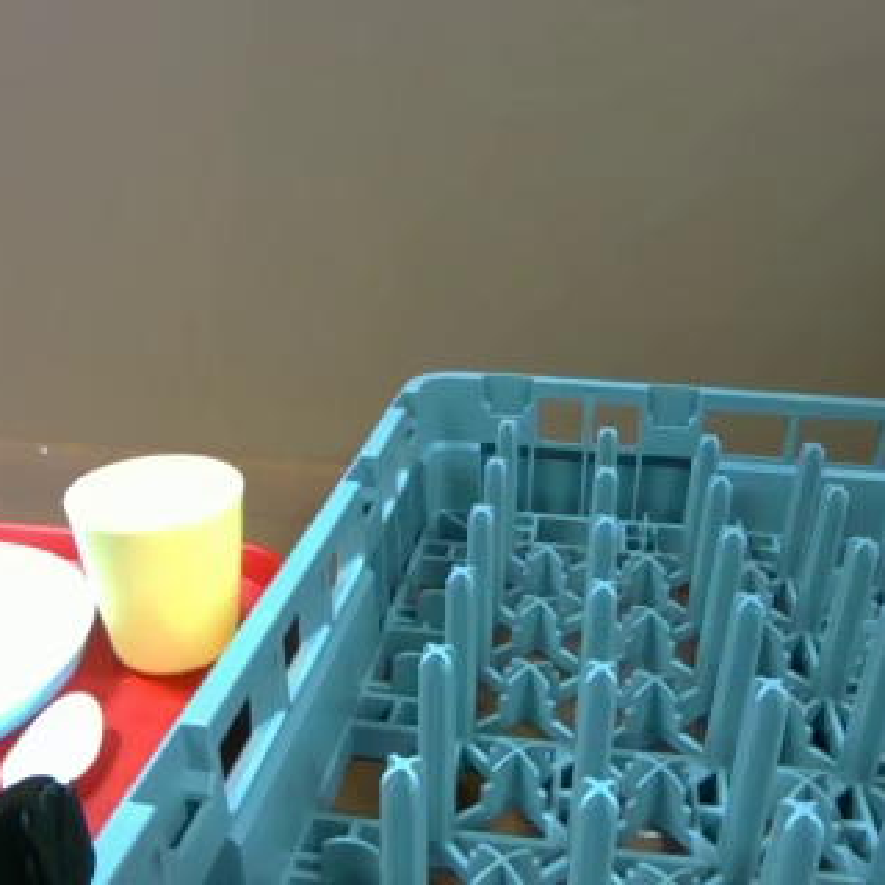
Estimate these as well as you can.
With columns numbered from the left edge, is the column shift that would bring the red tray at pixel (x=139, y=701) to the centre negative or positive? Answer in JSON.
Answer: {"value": "positive"}
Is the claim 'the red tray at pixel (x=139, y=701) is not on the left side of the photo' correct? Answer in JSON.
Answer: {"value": "no"}
